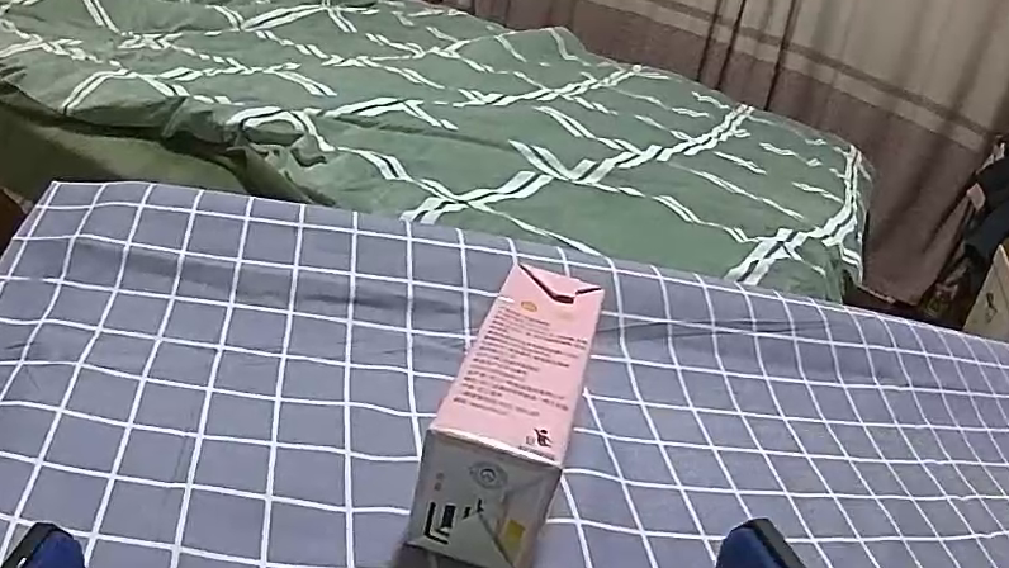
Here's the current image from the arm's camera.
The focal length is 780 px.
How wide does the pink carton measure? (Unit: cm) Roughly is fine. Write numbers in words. four centimetres
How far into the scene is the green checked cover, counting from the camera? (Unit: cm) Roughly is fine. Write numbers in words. one hundred thirty-four centimetres
